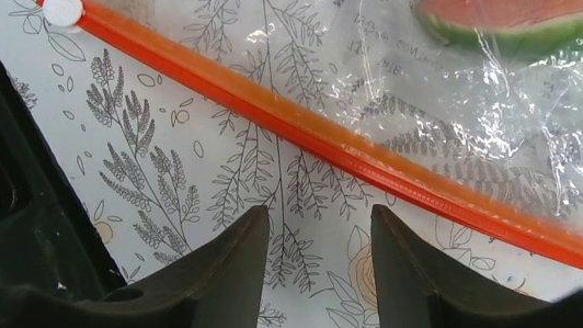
[request] Which half of the photo should I crop off to remove the white slider, right or left?
[reply] left
[request] Scanning the camera image from right to left, does the white slider show up later than the gripper?
[reply] yes
